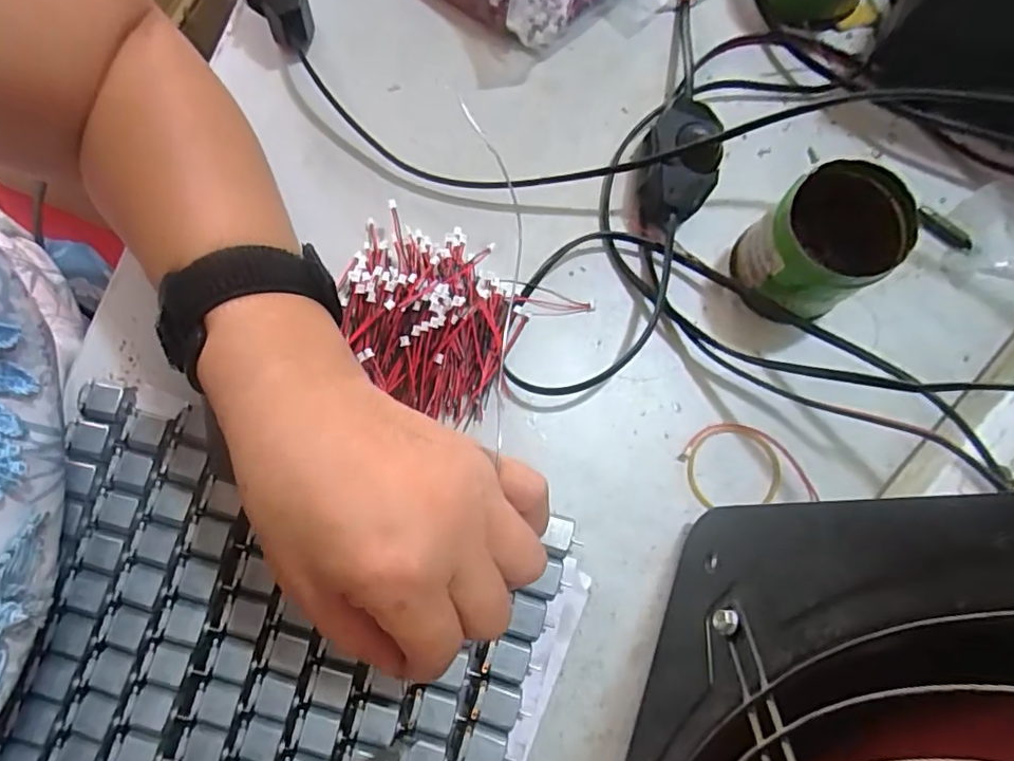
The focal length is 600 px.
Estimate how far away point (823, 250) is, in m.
0.259
